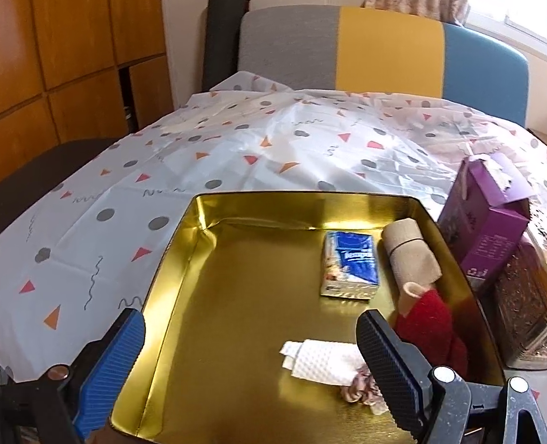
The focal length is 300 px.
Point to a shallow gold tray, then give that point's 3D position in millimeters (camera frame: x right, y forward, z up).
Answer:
(175,258), at (-97, 281, -36)

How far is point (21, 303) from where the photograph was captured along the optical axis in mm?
255

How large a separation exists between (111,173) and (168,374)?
1.477ft

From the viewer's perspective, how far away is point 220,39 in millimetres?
1035

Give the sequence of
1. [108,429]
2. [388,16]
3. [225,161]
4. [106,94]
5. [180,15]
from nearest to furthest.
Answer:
[108,429], [225,161], [388,16], [106,94], [180,15]

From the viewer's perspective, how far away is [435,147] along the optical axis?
26.14 inches

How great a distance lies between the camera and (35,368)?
19.7 cm

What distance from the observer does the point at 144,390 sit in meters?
0.190

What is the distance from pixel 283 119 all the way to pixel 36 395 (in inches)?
24.36

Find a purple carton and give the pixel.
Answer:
(489, 224)

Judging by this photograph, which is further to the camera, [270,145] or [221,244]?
[270,145]

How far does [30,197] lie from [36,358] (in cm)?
42.9

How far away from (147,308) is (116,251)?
6.40 inches

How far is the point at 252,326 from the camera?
25.7cm

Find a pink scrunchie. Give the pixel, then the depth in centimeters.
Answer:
[361, 388], 17.7 centimeters

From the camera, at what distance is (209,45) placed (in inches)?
42.18

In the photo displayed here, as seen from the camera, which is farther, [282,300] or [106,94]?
[106,94]

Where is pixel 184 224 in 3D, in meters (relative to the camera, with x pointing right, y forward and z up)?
(-0.095, 0.309, -0.002)

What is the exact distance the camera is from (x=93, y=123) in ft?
3.147

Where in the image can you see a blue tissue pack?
(351, 270)

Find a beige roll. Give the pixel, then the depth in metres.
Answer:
(409, 248), 0.293 metres

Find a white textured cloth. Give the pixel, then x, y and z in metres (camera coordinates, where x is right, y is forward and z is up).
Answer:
[322, 362], at (0.037, 0.192, -0.099)

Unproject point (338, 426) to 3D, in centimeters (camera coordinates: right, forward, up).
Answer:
(5.2, 17.9, -15.2)
